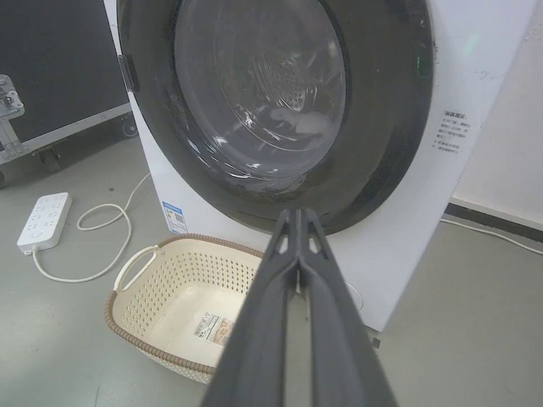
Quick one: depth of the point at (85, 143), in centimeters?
Roughly 132.0 cm.
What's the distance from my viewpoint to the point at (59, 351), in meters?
Roughly 0.578 m.
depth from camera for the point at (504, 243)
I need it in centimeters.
Roughly 78.1 cm.
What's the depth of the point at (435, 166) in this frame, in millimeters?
Roughly 324 mm.
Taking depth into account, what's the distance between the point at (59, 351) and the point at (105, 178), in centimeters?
Roughly 67.9 cm.
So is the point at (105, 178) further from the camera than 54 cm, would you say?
Yes.
